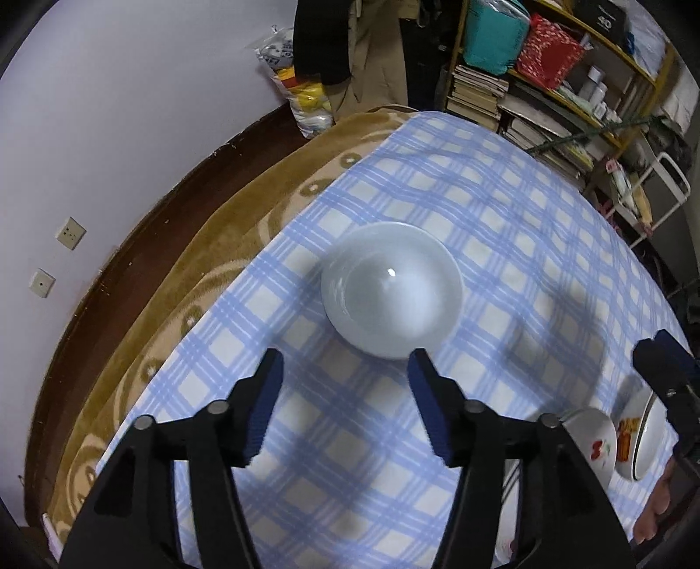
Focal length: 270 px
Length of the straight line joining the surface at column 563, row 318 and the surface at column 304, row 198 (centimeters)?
Close to 34.6 cm.
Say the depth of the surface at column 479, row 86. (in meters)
It's about 0.650 m away.
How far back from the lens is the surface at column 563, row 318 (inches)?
The camera is 9.3 in from the surface at column 563, row 318.
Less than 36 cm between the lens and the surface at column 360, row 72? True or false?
False
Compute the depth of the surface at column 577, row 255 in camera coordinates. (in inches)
Estimated at 10.6 in.
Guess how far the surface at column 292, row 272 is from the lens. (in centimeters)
26.9 cm or so.
